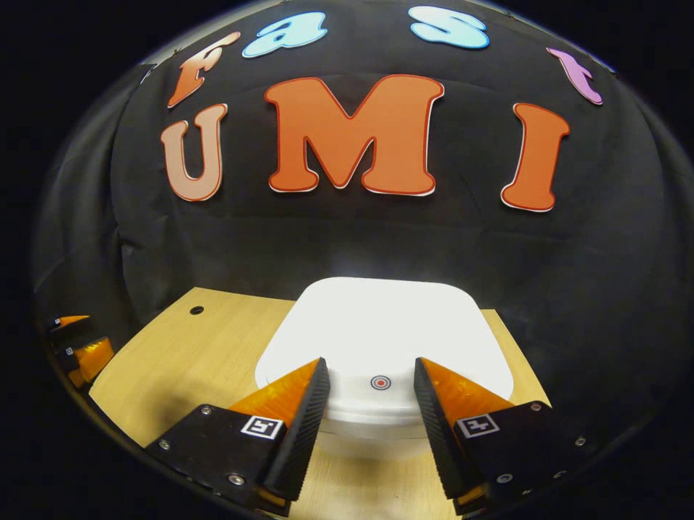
**Can you tell me whether the spot at (435,253) or the spot at (379,178) is closer to the camera? Reply in plain English.**
Pretty sure it's the spot at (379,178).

**How far away does the spot at (232,328) sit from the point where this was shot (centimeters)? A rough figure will do. Reply in plain English.**
That's 60 cm.

**Tell me how far into the scene the spot at (296,345) sits, measured from the camera. In centimeters, please. A rough figure will do. Reply in plain English.**
Approximately 19 cm.

